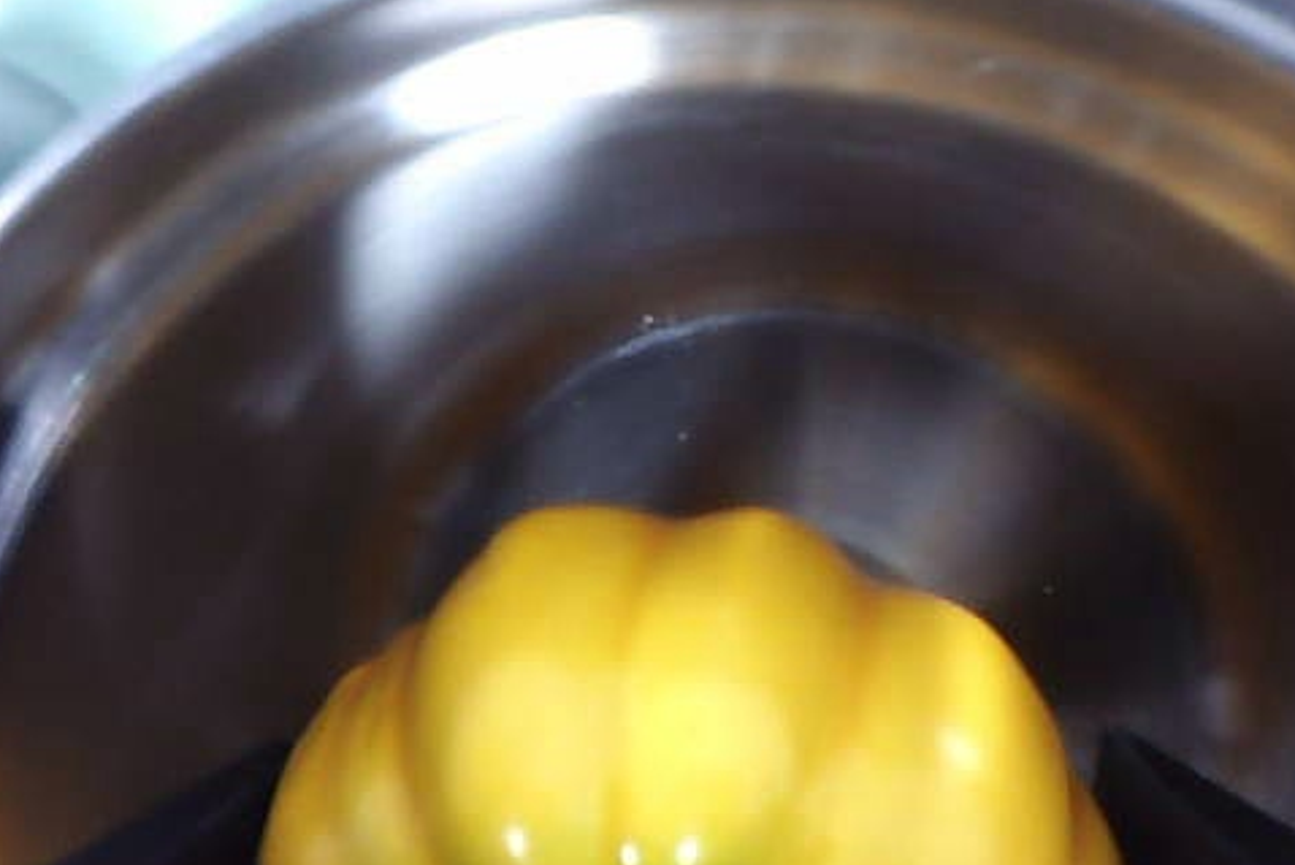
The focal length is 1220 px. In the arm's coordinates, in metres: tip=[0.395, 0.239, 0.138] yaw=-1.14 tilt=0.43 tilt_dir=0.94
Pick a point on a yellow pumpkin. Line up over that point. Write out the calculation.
Yellow pumpkin: at (700, 844)
Spot straight below the gripper: (706, 778)
Gap right in the picture ≈ 0.007 m
Gap up in the picture ≈ 0.005 m (as if seen from straight overhead; perspective puts the point's pixel below the landing spot)
Picture right, in the arm's axes = (cos(yaw), sin(yaw)) = (cos(-1.14), sin(-1.14)) = (0.418, -0.909)
Picture up, in the arm's axes = (-sin(yaw), cos(yaw)) = (0.909, 0.418)
Move = gap right × picture right + gap up × picture up = 0.007 × (0.418, -0.909) + 0.005 × (0.909, 0.418) = (0.007, -0.004) m
Target = tip + move = (0.395, 0.239) + (0.007, -0.004) = (0.402, 0.235) m
Length of the move = √(0.007² + (-0.004)²) = 0.008 m
Lined up to begin with (within 0.02 m)? 0.008 < 0.02, so yes
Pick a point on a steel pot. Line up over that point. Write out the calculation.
Steel pot: at (700, 136)
Spot straight below the gripper: (706, 778)
Gap right in the picture ≈ -0.002 m
Gap up in the picture ≈ 0.066 m
Picture right, in the arm's axes = (cos(yaw), sin(yaw)) = (cos(-1.14), sin(-1.14)) = (0.418, -0.909)
Picture up, in the arm's axes = (-sin(yaw), cos(yaw)) = (0.909, 0.418)
Move = gap right × picture right + gap up × picture up = -0.002 × (0.418, -0.909) + 0.066 × (0.909, 0.418) = (0.059, 0.029) m
Target = tip + move = (0.395, 0.239) + (0.059, 0.029) = (0.454, 0.268) m
Length of the move = √(0.059² + 0.029²) = 0.066 m
Lined up to begin with (within 0.02 m)? 0.066 ≥ 0.02, so no
